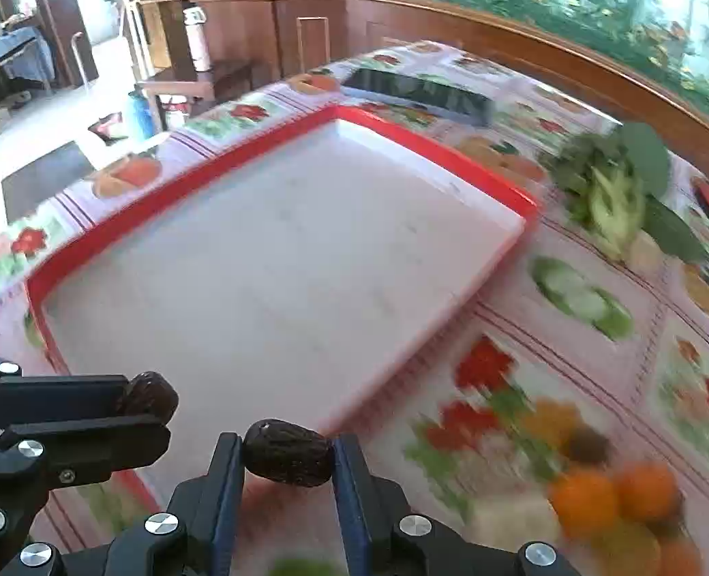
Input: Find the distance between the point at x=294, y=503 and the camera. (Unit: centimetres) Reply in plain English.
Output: The z-distance from the camera to the point at x=294, y=503 is 16.5 centimetres.
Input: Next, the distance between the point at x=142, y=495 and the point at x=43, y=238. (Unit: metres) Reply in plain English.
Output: In the real scene, the point at x=142, y=495 and the point at x=43, y=238 are separated by 0.242 metres, point to point.
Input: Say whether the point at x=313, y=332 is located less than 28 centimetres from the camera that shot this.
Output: Yep
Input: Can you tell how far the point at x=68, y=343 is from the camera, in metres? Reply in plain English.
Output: The point at x=68, y=343 sits 0.207 metres from the camera.
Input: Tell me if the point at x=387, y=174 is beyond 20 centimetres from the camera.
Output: Yep
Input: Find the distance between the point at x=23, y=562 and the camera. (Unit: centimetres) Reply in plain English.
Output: The range from the camera to the point at x=23, y=562 is 4.6 centimetres.
